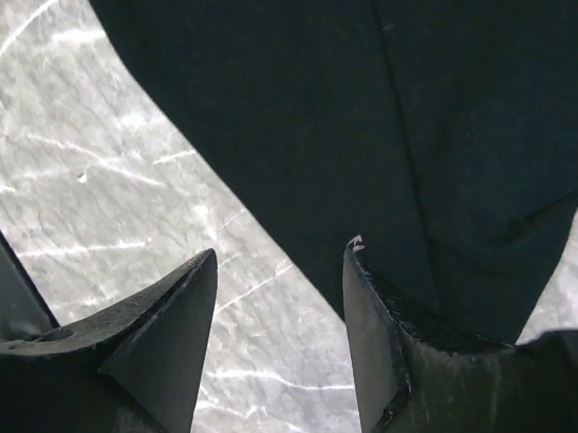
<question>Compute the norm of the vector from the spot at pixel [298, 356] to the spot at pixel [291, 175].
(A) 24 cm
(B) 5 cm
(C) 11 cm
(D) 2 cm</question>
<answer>(C)</answer>
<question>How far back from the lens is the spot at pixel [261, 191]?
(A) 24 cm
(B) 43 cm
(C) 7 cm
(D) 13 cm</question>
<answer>(A)</answer>
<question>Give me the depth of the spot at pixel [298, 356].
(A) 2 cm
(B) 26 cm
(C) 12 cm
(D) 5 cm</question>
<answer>(B)</answer>
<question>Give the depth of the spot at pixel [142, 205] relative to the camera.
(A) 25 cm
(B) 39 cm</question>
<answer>(A)</answer>
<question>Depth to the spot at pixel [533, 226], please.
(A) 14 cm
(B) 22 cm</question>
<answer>(B)</answer>
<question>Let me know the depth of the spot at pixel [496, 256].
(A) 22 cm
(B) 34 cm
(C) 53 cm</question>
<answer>(A)</answer>
